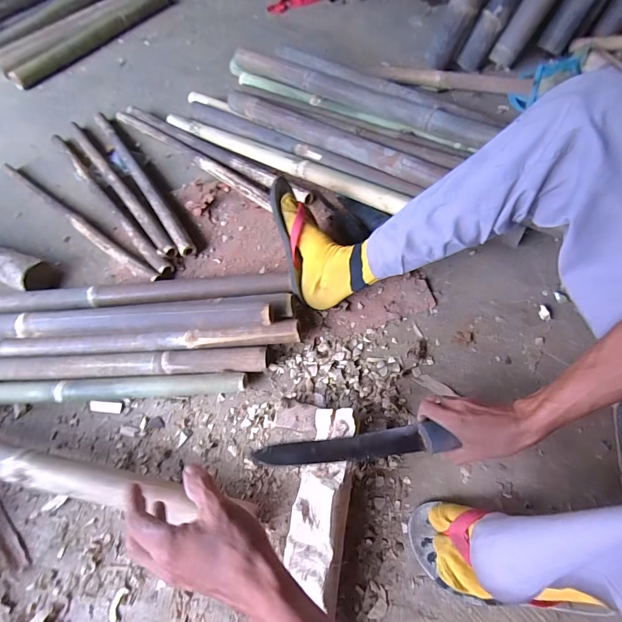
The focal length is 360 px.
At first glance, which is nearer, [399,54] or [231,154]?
[231,154]

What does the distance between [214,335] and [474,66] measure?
91.7cm

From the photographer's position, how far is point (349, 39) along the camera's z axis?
106.2 cm

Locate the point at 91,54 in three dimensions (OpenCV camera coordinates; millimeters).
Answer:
(-735, -861, 1213)

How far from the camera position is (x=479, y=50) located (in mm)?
854

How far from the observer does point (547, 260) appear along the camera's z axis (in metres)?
0.63

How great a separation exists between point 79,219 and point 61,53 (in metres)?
0.81

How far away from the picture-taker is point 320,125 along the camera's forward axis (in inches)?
30.91

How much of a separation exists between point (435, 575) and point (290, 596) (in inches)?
11.35

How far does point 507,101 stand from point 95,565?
3.847 feet

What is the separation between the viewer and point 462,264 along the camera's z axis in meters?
0.67

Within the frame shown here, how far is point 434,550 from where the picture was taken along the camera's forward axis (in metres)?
0.46

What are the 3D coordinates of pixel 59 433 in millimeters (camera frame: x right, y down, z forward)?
(-398, 193, 588)

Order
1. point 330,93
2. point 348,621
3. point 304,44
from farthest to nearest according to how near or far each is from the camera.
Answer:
point 304,44
point 330,93
point 348,621

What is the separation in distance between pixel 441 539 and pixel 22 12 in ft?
6.72

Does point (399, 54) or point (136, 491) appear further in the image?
point (399, 54)

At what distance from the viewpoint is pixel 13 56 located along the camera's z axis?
113.1 centimetres

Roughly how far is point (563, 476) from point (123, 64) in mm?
1561

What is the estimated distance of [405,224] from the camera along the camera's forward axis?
50.0cm

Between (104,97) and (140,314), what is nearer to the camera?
(140,314)

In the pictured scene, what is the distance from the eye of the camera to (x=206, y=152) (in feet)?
2.83

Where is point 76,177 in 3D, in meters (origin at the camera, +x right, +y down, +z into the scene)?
(-0.563, -0.324, 0.880)

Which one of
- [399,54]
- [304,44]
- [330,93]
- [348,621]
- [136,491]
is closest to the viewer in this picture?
[136,491]
